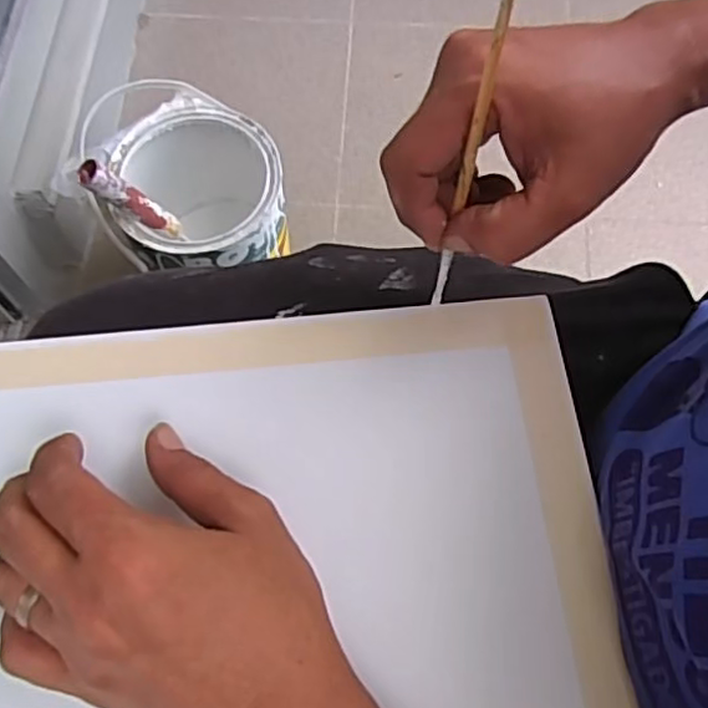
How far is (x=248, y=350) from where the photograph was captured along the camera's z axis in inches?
14.14

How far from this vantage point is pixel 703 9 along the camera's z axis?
305mm

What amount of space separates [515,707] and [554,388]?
140 mm

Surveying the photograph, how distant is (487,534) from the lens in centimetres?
34.5

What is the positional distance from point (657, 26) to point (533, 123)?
0.242 ft

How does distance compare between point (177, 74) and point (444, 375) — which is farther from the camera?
point (177, 74)

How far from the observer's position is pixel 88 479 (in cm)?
27.0

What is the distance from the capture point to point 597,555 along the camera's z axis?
33.3cm

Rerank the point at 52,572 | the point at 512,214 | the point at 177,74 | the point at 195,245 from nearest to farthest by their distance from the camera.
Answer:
1. the point at 52,572
2. the point at 512,214
3. the point at 195,245
4. the point at 177,74

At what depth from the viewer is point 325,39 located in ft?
3.320

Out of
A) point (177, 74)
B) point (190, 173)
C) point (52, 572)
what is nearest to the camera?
point (52, 572)

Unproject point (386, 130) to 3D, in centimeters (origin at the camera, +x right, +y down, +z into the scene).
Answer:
(4.2, -29.4, 95.2)

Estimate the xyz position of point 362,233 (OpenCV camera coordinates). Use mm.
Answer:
(10, -150, 901)

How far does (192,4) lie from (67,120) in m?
0.350

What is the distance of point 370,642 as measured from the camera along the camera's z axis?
0.325m

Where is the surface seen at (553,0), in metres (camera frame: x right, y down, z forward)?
(0.280, -0.499, 1.032)

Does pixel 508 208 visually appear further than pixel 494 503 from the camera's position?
No

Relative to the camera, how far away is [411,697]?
0.312 m

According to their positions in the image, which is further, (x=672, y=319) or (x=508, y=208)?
(x=672, y=319)

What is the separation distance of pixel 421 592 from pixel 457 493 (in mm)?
49

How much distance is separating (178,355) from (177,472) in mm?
74

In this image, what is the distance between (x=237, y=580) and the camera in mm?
258

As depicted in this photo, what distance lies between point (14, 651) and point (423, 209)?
237 mm
